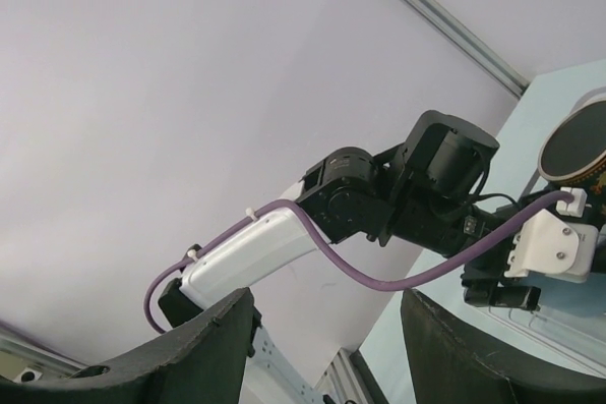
How far must the jaws travel forward to reach the level of the dark cup at pixel <600, 153>? 23.7 cm
What direction, left or right, puts the gripper in line with the dark cup at pixel <600, 153>? right
